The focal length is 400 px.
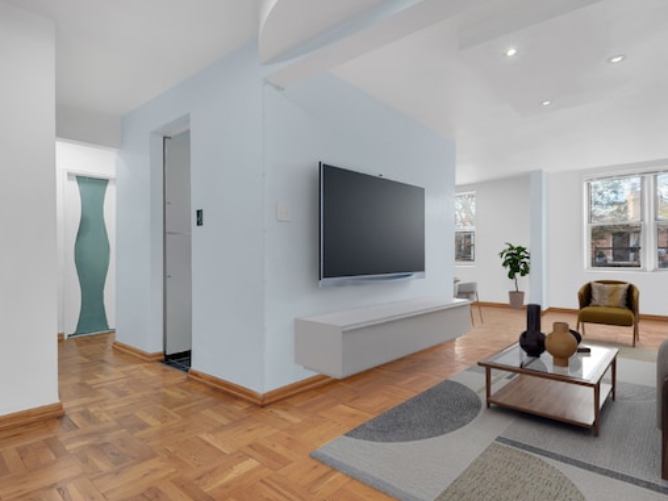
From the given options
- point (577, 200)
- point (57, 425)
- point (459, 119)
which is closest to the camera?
point (57, 425)

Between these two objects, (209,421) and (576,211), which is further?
(576,211)

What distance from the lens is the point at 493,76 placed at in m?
2.99

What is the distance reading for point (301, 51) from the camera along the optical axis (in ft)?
7.72

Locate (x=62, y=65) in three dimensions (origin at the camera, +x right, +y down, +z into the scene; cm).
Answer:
(-211, -144, 302)

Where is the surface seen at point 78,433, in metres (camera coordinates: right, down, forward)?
(-1.42, 1.02, 2.15)

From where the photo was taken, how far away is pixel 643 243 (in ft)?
20.4

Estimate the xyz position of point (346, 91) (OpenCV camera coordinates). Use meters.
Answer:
(0.10, -1.31, 3.29)

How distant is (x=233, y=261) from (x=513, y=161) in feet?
16.0

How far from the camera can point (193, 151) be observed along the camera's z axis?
315cm

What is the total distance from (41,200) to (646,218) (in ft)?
24.7

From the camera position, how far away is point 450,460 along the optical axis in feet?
6.22

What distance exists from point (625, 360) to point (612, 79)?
2.47m

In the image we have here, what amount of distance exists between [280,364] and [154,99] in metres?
2.70

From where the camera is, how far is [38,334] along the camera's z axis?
7.68ft

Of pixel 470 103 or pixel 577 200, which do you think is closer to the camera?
pixel 470 103

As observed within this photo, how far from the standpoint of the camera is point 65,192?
4.62 metres

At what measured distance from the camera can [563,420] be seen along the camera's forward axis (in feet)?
7.20

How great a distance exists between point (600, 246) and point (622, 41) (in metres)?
4.99

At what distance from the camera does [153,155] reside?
3.69 m

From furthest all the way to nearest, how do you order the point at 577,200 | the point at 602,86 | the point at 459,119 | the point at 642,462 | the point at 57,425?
1. the point at 577,200
2. the point at 459,119
3. the point at 602,86
4. the point at 57,425
5. the point at 642,462

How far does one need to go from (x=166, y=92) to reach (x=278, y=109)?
144cm

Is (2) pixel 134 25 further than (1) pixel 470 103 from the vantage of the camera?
No
